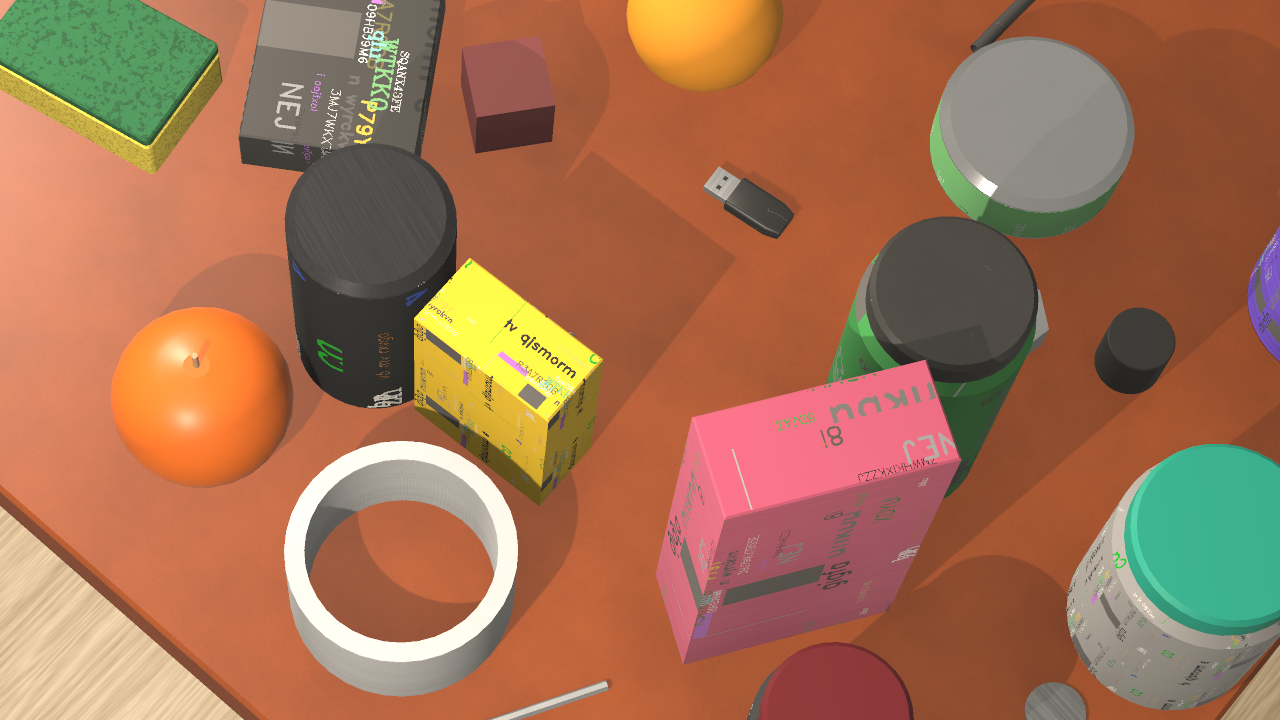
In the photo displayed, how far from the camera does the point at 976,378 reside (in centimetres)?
107.7

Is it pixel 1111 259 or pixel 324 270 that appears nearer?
pixel 324 270

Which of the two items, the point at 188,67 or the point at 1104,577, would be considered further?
the point at 188,67

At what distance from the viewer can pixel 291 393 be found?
1167mm

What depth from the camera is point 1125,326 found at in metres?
1.217

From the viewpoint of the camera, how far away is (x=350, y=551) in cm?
118.4

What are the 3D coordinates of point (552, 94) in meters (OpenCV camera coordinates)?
(-0.037, -0.113, 1.233)

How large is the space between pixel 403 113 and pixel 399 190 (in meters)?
0.125

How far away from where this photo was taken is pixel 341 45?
124.2 cm

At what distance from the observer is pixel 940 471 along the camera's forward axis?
103.2 cm

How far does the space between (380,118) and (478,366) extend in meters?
0.164

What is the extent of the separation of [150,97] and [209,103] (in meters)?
0.043

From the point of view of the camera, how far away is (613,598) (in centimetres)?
118.4

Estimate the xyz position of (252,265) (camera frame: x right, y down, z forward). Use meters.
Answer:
(-0.165, -0.040, 1.230)

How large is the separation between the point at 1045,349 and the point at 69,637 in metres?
1.041

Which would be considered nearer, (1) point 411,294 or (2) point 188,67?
(1) point 411,294

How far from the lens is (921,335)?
1.070 m
